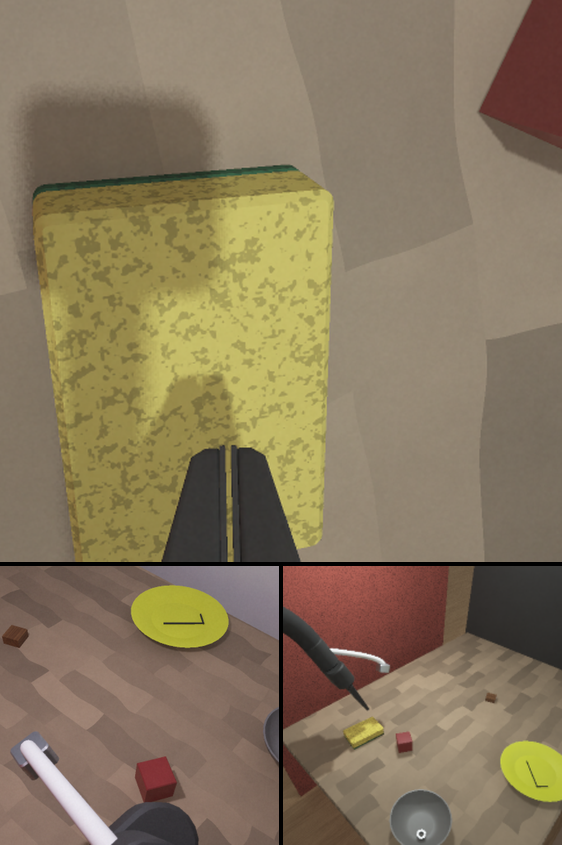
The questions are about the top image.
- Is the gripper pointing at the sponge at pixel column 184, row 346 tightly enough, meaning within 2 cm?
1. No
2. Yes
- 1
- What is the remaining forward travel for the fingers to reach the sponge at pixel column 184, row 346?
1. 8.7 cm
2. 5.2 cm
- 2
